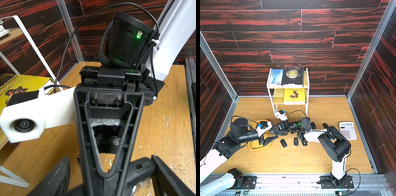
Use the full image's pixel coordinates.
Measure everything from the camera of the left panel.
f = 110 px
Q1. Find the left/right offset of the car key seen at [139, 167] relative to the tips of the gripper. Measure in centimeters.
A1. 2.2 cm to the right

